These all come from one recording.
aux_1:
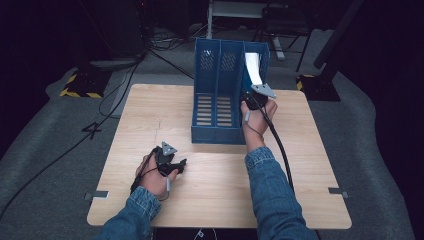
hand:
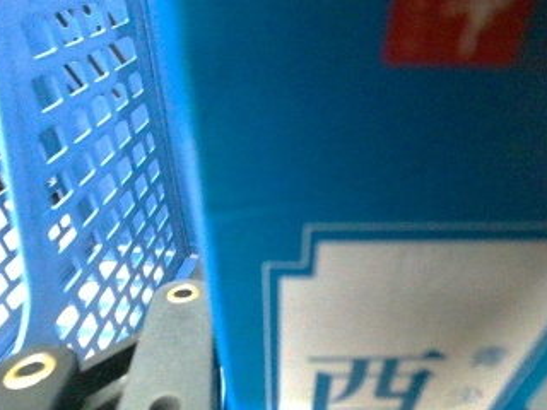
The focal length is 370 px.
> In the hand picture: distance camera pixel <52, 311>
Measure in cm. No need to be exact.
I'd say 17 cm.
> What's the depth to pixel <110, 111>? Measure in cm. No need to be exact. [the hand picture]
21 cm or so.
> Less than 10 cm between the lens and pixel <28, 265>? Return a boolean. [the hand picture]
false
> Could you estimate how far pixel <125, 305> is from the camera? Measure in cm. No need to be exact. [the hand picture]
Its depth is about 23 cm.
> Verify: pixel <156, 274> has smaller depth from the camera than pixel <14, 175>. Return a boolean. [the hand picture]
false
